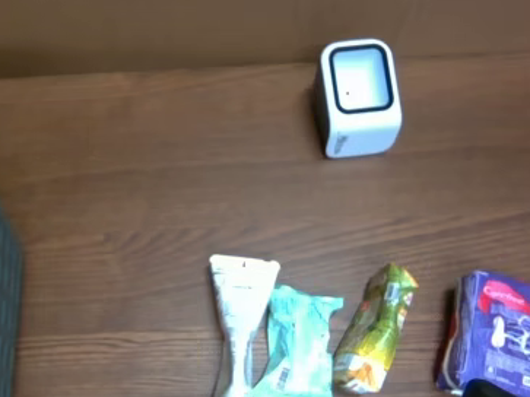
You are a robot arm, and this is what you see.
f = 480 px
Question: Is it accurate to tell a viewer of this photo that the yellow-green packet @ (364, 353) sits on the right side of the purple packet @ (520, 343)?
Answer: No

Question: To grab the purple packet @ (520, 343) from the side while staying clear of the yellow-green packet @ (364, 353), approach from its left or right side, camera's view?
Answer: Right

